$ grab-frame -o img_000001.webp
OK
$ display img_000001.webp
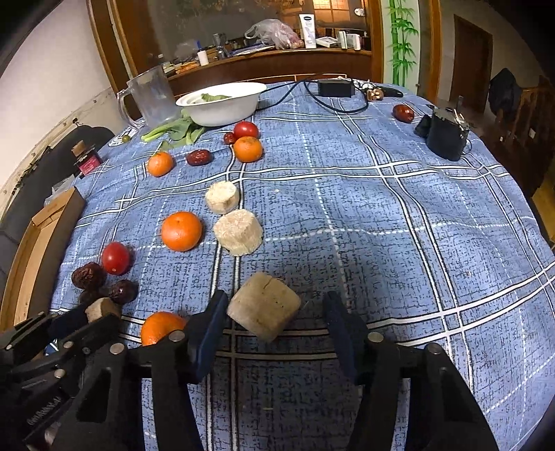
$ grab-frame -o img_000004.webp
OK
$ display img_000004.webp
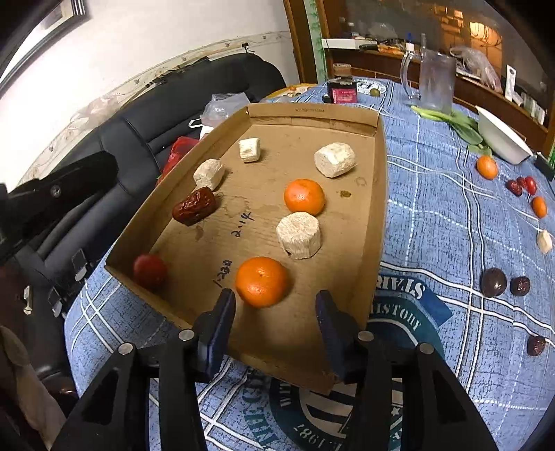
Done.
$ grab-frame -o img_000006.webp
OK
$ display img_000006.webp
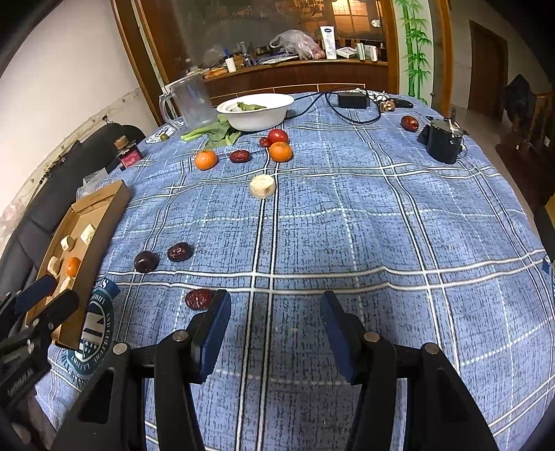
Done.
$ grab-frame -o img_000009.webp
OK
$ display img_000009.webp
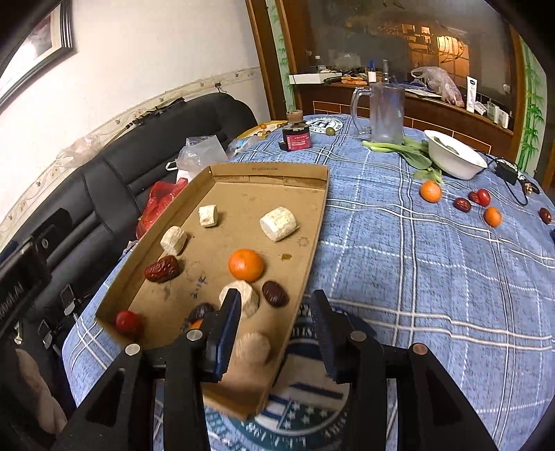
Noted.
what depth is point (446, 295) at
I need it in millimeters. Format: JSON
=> {"result_mm": 158}
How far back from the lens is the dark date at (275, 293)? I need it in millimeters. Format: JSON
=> {"result_mm": 184}
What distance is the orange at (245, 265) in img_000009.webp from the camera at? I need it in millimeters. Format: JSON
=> {"result_mm": 198}
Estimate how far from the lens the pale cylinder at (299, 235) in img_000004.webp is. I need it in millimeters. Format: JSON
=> {"result_mm": 144}
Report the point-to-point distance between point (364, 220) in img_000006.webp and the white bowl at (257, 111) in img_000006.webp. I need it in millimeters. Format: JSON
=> {"result_mm": 256}
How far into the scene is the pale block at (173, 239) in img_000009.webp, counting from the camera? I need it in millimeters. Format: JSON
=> {"result_mm": 243}
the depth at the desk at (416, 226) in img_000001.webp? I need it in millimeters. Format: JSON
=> {"result_mm": 145}
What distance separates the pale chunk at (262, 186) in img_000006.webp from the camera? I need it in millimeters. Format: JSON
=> {"result_mm": 241}
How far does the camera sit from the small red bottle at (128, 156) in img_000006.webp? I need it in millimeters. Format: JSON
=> {"result_mm": 409}
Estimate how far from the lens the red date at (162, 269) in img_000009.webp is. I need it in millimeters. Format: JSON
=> {"result_mm": 215}
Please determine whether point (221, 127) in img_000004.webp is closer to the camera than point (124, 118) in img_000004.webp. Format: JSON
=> {"result": true}
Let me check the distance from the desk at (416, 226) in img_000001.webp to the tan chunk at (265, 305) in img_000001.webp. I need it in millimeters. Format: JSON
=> {"result_mm": 134}
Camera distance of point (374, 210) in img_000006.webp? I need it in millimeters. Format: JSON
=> {"result_mm": 205}
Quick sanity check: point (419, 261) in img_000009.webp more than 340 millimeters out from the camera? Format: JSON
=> {"result": false}
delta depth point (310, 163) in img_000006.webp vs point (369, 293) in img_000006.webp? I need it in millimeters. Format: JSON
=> {"result_mm": 125}
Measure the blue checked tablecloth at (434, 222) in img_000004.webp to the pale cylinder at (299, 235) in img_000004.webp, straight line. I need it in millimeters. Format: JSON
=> {"result_mm": 133}
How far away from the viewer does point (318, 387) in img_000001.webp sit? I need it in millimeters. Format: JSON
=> {"result_mm": 94}
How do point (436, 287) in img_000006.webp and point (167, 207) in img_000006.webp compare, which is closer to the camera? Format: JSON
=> {"result": "point (436, 287) in img_000006.webp"}
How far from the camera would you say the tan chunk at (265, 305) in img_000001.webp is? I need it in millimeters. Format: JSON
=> {"result_mm": 101}
